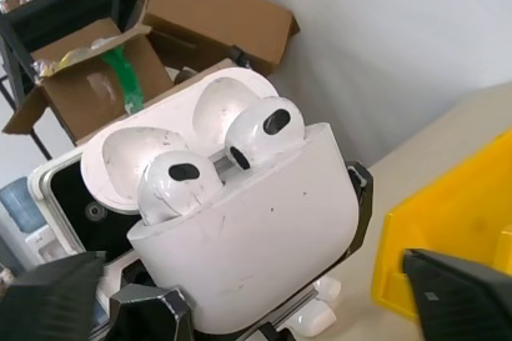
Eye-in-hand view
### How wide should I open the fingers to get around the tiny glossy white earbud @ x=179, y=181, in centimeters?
1.9

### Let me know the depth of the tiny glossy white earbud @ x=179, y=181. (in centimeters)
10.7

